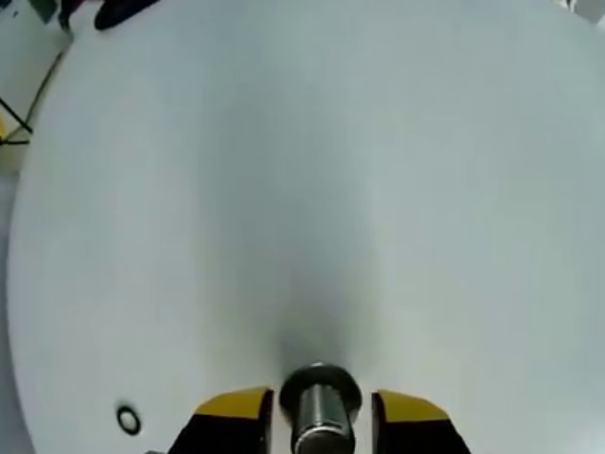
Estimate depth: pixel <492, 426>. about 113 millimeters
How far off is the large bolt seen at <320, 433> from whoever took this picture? about 67 millimeters
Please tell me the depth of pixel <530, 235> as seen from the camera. about 147 millimeters
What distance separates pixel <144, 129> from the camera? about 180 millimeters
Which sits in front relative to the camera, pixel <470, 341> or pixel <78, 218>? pixel <470, 341>
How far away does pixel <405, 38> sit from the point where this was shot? about 201 millimeters
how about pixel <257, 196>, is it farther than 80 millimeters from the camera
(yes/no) yes
